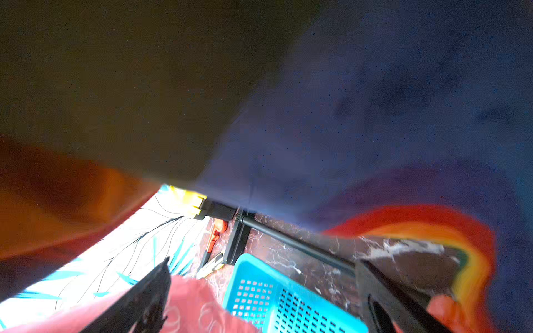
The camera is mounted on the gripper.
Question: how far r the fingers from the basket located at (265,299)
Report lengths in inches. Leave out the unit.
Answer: 14.2

